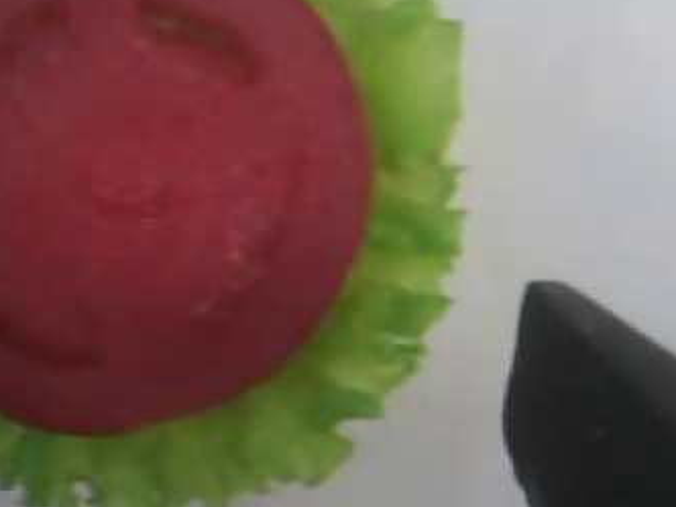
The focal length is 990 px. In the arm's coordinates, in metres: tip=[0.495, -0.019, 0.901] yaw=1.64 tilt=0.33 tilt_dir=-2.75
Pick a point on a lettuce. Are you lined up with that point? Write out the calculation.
Lettuce: at (396, 60)
Going straight down, the gripper lands at: (246, 294)
Error right in the image ~ 0.024 m
Error up in the image ~ 0.037 m
Image right, in the arm's axes = (cos(yaw), sin(yaw)) = (cos(1.64), sin(1.64)) = (-0.069, 0.998)
Image up, in the arm's axes = (-sin(yaw), cos(yaw)) = (-0.998, -0.069)
Move = error right * image right + error up * image up = 0.024 * (-0.069, 0.998) + 0.037 * (-0.998, -0.069) = (-0.039, 0.021) m
New position = tip + move = (0.495, -0.019) + (-0.039, 0.021) = (0.456, 0.002) m
Length of the move = sqrt((-0.039)**2 + 0.021**2) = 0.044 m
Lined up (within 0.02 m)? 0.044 >= 0.02, so no
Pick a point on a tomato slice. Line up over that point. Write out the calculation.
Tomato slice: at (110, 172)
Going straight down, the gripper lands at: (246, 294)
Error right in the image ~ -0.022 m
Error up in the image ~ 0.020 m
Image right, in the arm's axes = (cos(yaw), sin(yaw)) = (cos(1.64), sin(1.64)) = (-0.069, 0.998)
Image up, in the arm's axes = (-sin(yaw), cos(yaw)) = (-0.998, -0.069)
Move = error right * image right + error up * image up = -0.022 * (-0.069, 0.998) + 0.020 * (-0.998, -0.069) = (-0.018, -0.023) m
New position = tip + move = (0.495, -0.019) + (-0.018, -0.023) = (0.477, -0.042) m
Length of the move = sqrt((-0.018)**2 + (-0.023)**2) = 0.029 m
Lined up before the move (within 0.02 m)? 0.029 >= 0.02, so no
